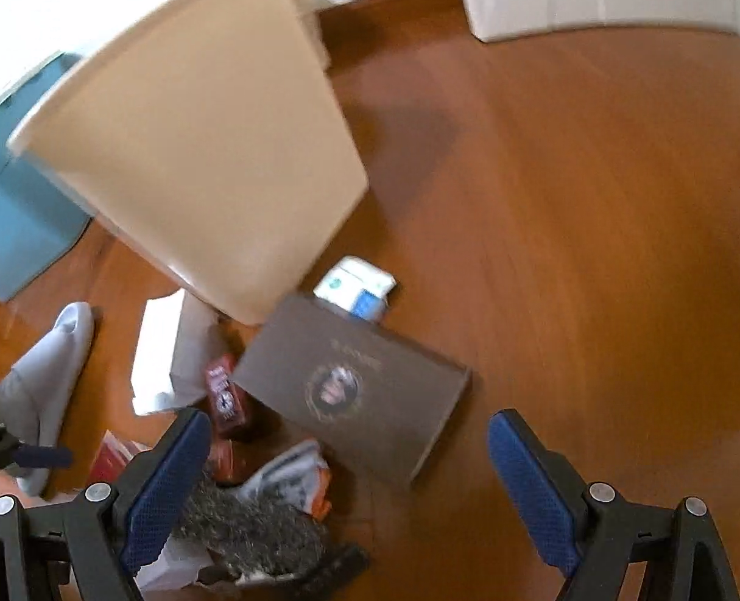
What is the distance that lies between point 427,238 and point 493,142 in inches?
6.01

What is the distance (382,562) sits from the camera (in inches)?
8.26

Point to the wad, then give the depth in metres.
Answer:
[254,534], 0.203 metres

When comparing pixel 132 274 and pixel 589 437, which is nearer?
pixel 589 437

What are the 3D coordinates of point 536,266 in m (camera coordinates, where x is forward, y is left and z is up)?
(0.289, -0.138, 0.029)

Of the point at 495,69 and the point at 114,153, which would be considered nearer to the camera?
the point at 114,153

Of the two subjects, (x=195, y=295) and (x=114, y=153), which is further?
(x=195, y=295)

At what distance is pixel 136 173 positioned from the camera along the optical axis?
0.185m

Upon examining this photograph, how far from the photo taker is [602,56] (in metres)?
0.416

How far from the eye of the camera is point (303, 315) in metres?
0.252

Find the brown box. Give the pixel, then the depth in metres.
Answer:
(352, 382), 0.231 metres

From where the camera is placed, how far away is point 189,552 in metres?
0.192

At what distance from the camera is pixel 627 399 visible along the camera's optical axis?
0.214 metres

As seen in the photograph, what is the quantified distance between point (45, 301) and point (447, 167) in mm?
800

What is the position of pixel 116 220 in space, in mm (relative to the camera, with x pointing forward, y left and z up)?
(198, 161, 53)

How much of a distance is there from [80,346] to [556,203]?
0.596 metres

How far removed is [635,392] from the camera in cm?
21.4

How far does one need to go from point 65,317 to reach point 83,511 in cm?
53.2

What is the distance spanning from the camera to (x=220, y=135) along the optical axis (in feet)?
0.728
